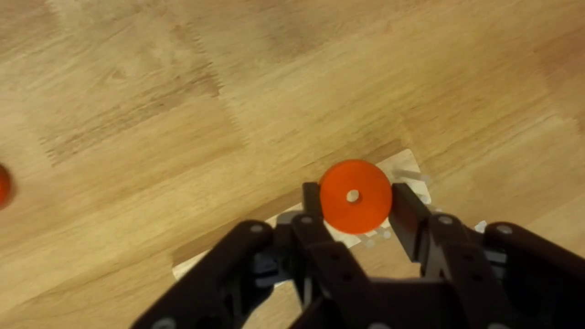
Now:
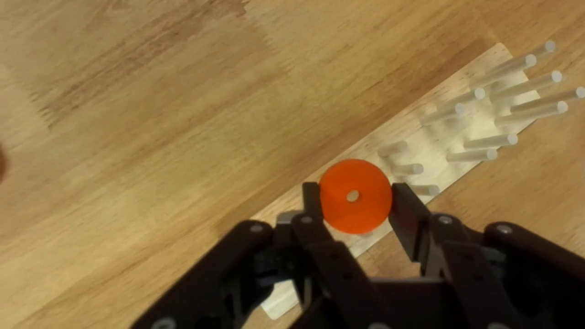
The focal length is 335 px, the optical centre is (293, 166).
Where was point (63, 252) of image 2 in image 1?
[55, 259]
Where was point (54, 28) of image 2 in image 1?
[63, 87]
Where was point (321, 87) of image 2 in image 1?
[269, 161]
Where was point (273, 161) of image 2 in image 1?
[222, 212]
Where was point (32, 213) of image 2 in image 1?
[34, 228]
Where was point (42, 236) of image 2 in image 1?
[40, 246]
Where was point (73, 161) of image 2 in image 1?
[69, 193]
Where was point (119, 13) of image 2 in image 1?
[117, 82]
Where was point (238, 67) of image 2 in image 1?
[206, 137]
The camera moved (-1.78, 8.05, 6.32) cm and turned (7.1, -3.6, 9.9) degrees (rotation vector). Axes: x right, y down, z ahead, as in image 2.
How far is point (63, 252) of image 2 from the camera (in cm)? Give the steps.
Match in image 1: (55, 259)
Lens distortion: small
With the camera's turn undone = (55, 259) rotated by (-7.1, 3.6, -9.9) degrees = (97, 339)
Shift in y = 339 − 252 = 87 px
Pixels from centre = 339 − 166 = 173 px
Depth = (focal length × move down − pixels from centre × move ahead) ÷ shift = (335 × 8.05 − 173 × 6.32) ÷ 87 = (2696.75 − 1093.36) ÷ 87 = 1603.39 ÷ 87 = 18.4 cm
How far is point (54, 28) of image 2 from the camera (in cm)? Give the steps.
Match in image 1: (63, 87)
Lens distortion: small
With the camera's turn undone = (63, 87) rotated by (-7.1, 3.6, -9.9) degrees = (90, 168)
Shift in y = 168 − 28 = 140 px
Pixels from centre = 168 − 166 = 2 px
Depth = (focal length × move down − pixels from centre × move ahead) ÷ shift = (335 × 8.05 − 2 × 6.32) ÷ 140 = (2696.75 − 12.64) ÷ 140 = 2684.11 ÷ 140 = 19.2 cm
